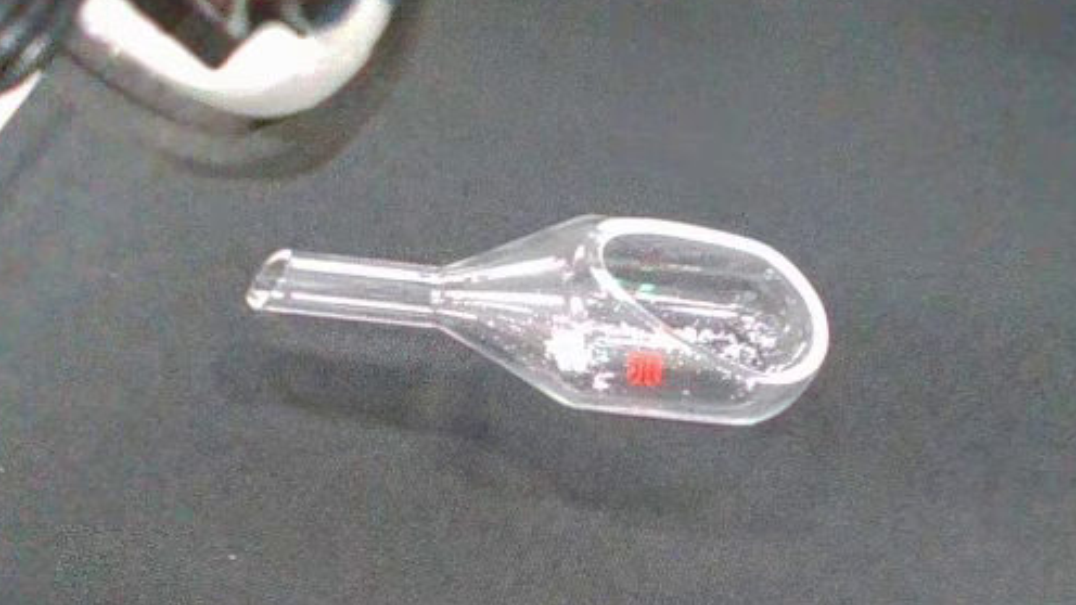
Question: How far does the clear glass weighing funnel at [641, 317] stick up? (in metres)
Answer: It stands 0.028 m high.

